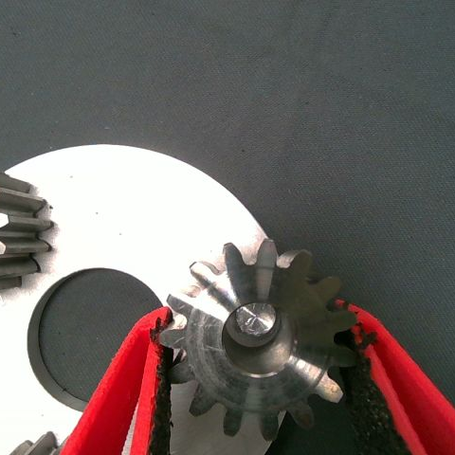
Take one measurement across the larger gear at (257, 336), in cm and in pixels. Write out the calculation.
Physical span ≈ 3.6 cm
Edges: (224, 262), (296, 421)
Span in pixels = √((296 - 224)² + (421 - 262)²) = 175 px
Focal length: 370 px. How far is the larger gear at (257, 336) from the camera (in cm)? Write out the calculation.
Distance from the camera = focal length × physical span / span in pixels = 370 × 3.6 / 175 = 7.6 cm
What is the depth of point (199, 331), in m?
0.08
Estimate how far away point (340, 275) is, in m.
0.14
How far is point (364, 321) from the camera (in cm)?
8.3
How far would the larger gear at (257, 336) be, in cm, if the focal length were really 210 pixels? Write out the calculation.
Distance from the camera = focal length × physical span / span in pixels = 210 × 3.6 / 175 = 4.3 cm
